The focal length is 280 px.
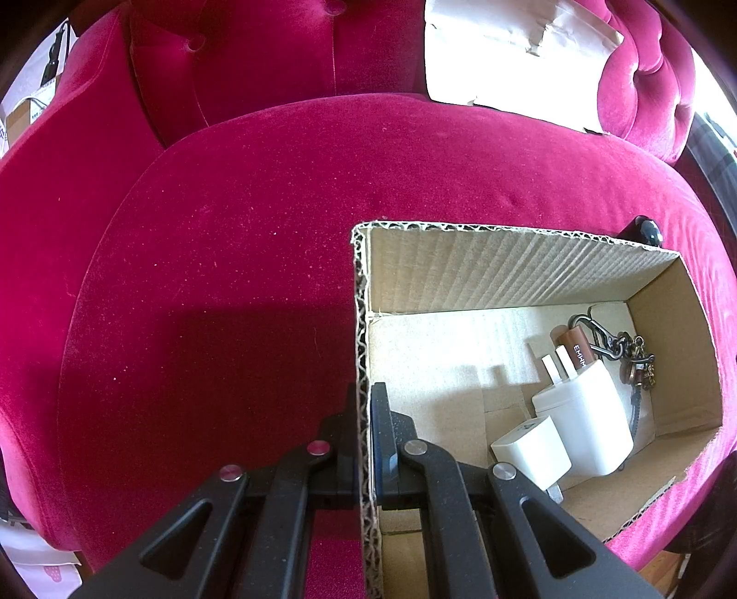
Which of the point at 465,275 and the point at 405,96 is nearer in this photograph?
the point at 465,275

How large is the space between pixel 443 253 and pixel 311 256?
0.293 feet

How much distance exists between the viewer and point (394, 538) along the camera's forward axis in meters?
0.101

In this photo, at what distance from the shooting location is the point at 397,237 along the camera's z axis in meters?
0.092

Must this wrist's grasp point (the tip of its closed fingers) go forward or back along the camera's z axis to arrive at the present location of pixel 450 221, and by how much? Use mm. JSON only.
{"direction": "forward", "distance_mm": 43}

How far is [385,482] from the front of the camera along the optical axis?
0.216 ft

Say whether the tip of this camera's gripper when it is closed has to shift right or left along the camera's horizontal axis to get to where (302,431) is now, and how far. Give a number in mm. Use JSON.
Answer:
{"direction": "left", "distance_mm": 29}

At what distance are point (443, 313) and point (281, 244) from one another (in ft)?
0.349

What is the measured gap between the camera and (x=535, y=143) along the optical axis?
217 millimetres

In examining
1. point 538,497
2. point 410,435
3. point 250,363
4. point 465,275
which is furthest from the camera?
point 250,363

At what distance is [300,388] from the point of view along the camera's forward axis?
13.3 cm

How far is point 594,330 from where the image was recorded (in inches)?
5.38

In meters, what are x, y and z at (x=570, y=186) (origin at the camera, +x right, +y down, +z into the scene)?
(0.194, -0.123, 0.192)

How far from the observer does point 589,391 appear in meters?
0.089

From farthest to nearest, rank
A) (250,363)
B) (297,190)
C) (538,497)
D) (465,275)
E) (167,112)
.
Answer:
(167,112) > (297,190) > (250,363) > (465,275) > (538,497)

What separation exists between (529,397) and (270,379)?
0.440 ft

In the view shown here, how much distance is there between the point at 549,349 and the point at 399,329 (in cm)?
8.9

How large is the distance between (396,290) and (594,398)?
0.102 meters

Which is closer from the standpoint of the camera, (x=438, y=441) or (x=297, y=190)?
(x=438, y=441)

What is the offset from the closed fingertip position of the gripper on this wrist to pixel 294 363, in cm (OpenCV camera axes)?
(-3.4, -1.2, 0.8)

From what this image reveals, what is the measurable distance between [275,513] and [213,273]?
0.154 meters

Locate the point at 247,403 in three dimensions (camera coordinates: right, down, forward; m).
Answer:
(-0.059, 0.043, 0.130)

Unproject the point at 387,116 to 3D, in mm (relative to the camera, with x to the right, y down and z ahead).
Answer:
(24, -203, 233)

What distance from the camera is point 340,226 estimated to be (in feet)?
0.568

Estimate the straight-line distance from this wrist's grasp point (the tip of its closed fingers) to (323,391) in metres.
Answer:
0.019

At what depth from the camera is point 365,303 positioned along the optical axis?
3.05 inches
